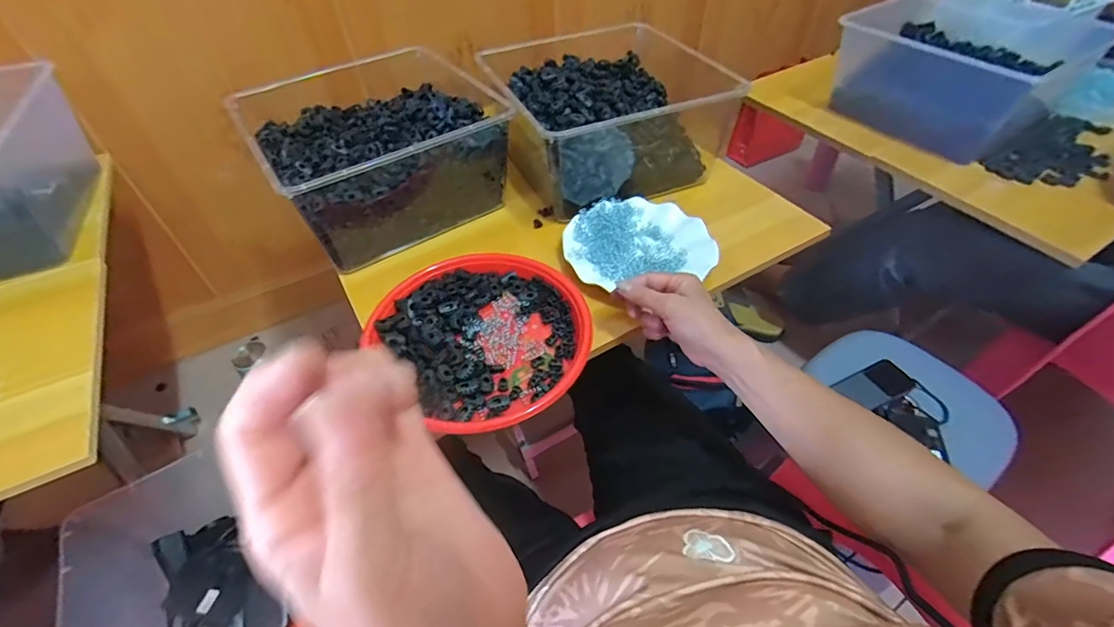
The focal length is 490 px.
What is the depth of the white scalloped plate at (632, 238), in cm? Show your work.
Edges: (562, 254), (710, 234)
Physical size ≈ 19.1 cm
Size in the image = sqrt((710 - 562)^2 + (254 - 234)^2) = 149 px
Distance from the camera = focal length * physical size / size in the image = 490 * 19.1 / 149 = 62.8 cm
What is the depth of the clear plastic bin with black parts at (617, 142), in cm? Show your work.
Edges: (509, 149), (749, 83)
Physical size ≈ 36.6 cm
Size in the image = sqrt((749 - 509)^2 + (149 - 83)^2) = 249 px
Distance from the camera = focal length * physical size / size in the image = 490 * 36.6 / 249 = 72.0 cm
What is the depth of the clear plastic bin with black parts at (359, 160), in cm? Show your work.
Edges: (275, 191), (500, 95)
Physical size ≈ 34.1 cm
Size in the image = sqrt((500 - 275)^2 + (191 - 95)^2) = 245 px
Distance from the camera = focal length * physical size / size in the image = 490 * 34.1 / 245 = 68.2 cm
